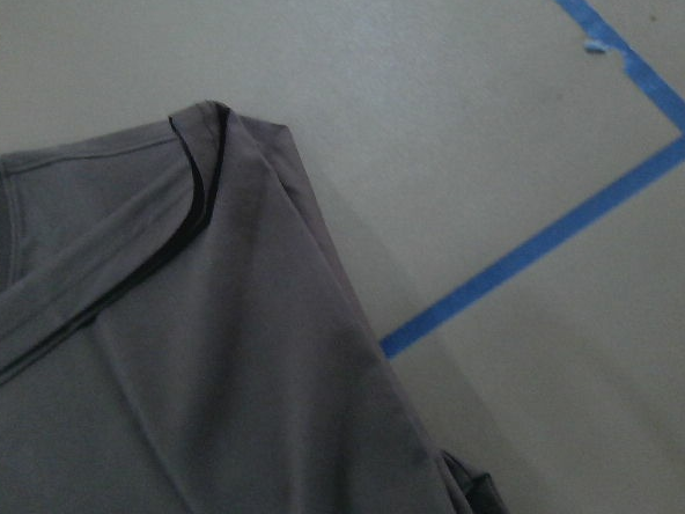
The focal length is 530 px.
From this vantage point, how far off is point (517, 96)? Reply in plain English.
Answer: Point (517, 96) lies at roughly 25.8 cm from the camera.
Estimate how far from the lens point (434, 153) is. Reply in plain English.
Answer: The z-distance from the camera to point (434, 153) is 26.2 cm.
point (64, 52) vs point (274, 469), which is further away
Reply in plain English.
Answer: Between point (64, 52) and point (274, 469), the greater distance from the camera belongs to point (64, 52).
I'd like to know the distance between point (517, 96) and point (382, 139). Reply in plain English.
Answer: The real-world distance between point (517, 96) and point (382, 139) is approximately 6.8 cm.
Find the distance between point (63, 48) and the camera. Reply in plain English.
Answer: The camera depth at point (63, 48) is 32.3 cm.
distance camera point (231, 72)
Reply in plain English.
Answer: Measured from the camera, point (231, 72) is 29.5 cm away.
